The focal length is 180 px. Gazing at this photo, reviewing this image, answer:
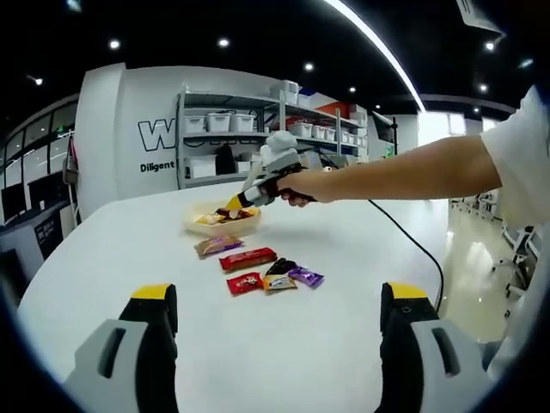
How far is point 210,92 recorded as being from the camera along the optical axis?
1885 millimetres

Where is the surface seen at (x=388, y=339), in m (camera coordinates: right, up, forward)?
(0.052, -0.063, 0.057)

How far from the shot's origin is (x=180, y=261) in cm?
27.2

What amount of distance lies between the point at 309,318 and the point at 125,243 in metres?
0.42

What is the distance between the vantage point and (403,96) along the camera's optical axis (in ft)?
11.11

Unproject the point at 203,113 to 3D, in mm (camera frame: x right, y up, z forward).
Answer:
(-1150, 1417, 2329)

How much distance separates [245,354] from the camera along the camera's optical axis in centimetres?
12.1

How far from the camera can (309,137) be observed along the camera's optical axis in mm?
2922

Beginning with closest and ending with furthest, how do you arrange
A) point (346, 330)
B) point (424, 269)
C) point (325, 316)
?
point (346, 330) → point (325, 316) → point (424, 269)

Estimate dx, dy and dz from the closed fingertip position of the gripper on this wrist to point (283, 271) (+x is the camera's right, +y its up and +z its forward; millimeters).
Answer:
(9, -40, 117)

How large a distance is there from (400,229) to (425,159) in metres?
0.23

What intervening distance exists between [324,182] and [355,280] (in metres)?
0.17

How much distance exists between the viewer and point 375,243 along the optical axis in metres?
0.32

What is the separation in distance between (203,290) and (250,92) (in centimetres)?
335.4

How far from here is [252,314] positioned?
0.17m

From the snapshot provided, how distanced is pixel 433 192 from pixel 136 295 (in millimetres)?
361

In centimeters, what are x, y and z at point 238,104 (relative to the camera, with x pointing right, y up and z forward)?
(-63.4, 159.7, 248.3)

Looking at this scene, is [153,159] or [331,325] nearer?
[331,325]

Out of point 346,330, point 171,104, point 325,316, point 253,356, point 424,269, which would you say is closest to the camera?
point 253,356

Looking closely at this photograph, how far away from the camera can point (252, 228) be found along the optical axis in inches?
16.29

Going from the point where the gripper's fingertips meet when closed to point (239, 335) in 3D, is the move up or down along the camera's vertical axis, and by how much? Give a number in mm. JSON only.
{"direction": "down", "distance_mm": 77}

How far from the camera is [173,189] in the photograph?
7.745 ft

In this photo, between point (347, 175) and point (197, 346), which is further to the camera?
point (347, 175)

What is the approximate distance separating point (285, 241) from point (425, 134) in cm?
554.8

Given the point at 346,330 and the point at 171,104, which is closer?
the point at 346,330

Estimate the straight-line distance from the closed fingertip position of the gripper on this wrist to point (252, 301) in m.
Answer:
0.10

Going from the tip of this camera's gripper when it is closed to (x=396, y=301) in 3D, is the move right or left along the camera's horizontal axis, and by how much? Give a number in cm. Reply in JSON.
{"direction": "right", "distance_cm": 6.8}
